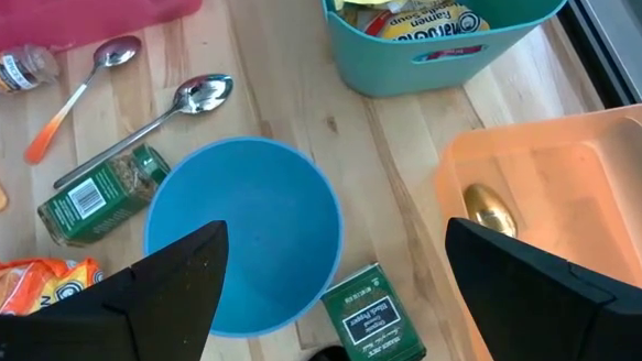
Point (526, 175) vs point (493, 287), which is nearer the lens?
For point (526, 175) versus point (493, 287), closer to the camera is point (493, 287).
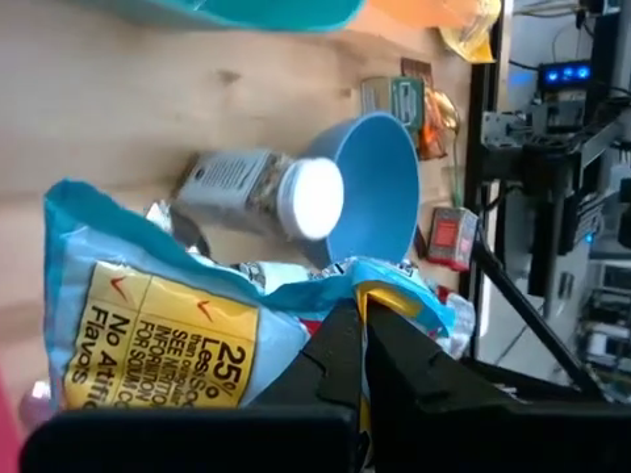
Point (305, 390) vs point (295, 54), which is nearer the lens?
For point (305, 390) versus point (295, 54), closer to the camera is point (305, 390).
